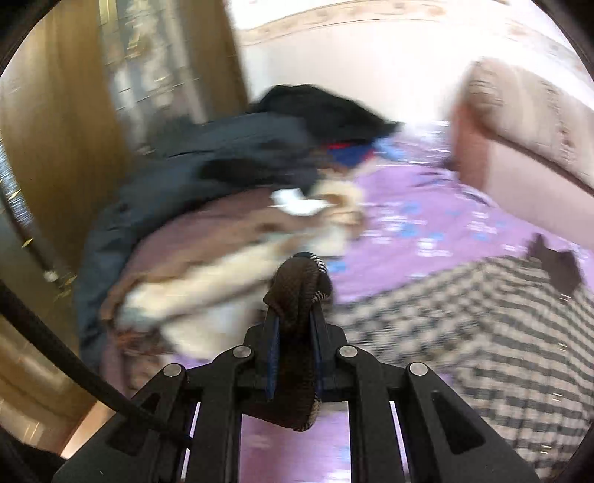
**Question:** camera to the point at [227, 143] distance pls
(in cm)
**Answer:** 23.1 centimetres from the camera.

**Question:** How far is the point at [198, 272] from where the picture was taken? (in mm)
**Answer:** It's 189 millimetres away.

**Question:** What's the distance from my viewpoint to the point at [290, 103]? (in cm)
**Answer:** I'd say 50.0 centimetres.

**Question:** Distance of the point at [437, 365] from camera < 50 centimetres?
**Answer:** yes

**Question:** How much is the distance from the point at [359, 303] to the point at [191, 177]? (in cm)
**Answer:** roughly 25.7 centimetres

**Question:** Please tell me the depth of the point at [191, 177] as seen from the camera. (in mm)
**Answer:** The camera is 212 millimetres from the point at [191, 177].

